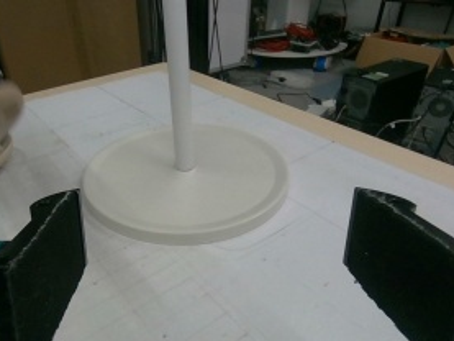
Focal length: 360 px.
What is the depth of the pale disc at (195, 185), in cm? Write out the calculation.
True size ≈ 19.8 cm
Endpoints: (82, 185), (287, 185)
Size in pixels = 287 − 82 = 205 px
Depth = focal length × true size / size in pixels = 360 × 19.8 / 205 = 34.8 cm
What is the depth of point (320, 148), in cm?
41.5
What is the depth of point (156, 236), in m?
0.292
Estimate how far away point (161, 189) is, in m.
0.340
